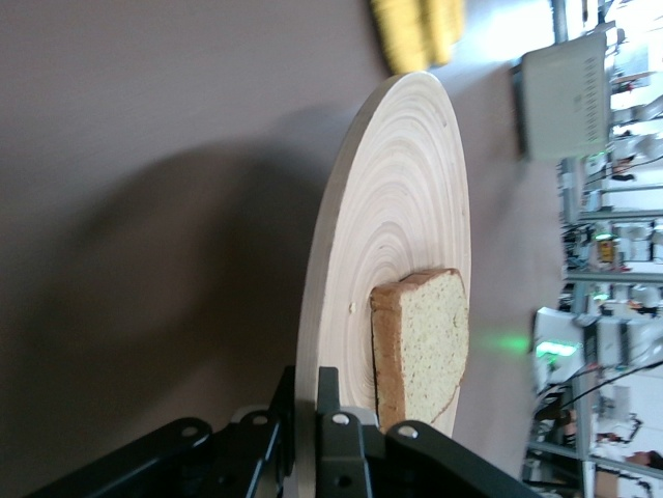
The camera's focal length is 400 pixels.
In camera coordinates, the bread at (x=429, y=341) has a depth of 29.3 cm.
From the camera's viewpoint, the closer of the plate at (x=403, y=209) and the surface at (x=505, y=341) is the plate at (x=403, y=209).
The 3D distance between the bread at (x=429, y=341) and the surface at (x=306, y=294) comes to 17.9 cm.
In camera coordinates, the surface at (x=366, y=354) has a depth of 26.0 cm.
